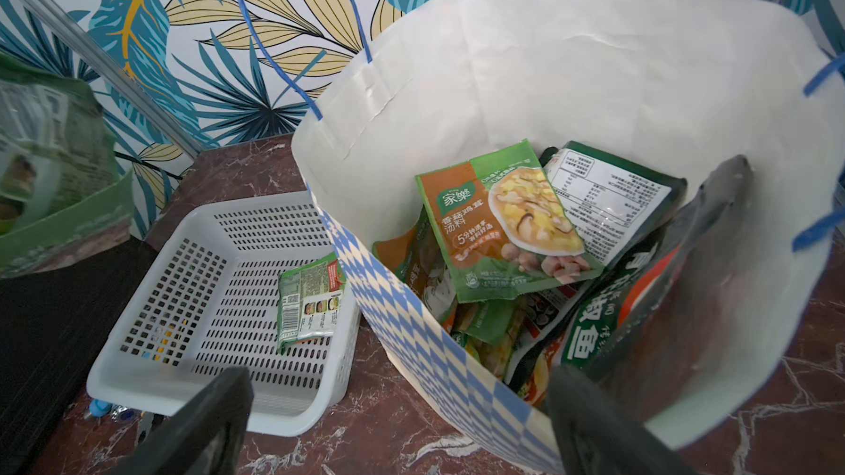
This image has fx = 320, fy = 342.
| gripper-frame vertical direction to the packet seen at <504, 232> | Down. |
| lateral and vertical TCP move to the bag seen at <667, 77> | 0.195 meters to the right, 0.060 meters up. |
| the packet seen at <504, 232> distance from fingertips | 0.218 meters. |
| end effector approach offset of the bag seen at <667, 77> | 0.183 meters. |
